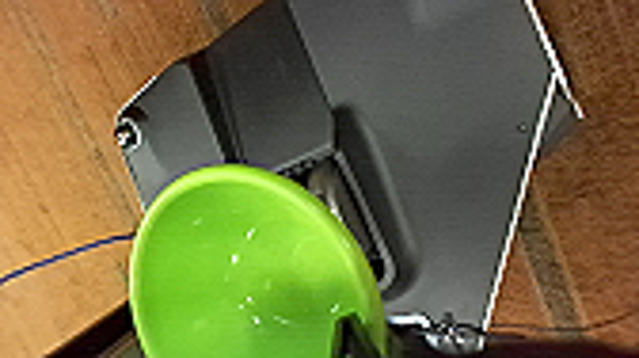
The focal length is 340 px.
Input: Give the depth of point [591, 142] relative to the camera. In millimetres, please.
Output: 560 mm
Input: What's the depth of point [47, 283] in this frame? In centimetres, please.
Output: 143.0 cm
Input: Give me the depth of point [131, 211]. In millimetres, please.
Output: 1093 mm
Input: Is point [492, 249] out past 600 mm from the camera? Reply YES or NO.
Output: NO
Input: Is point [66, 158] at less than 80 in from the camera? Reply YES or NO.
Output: YES
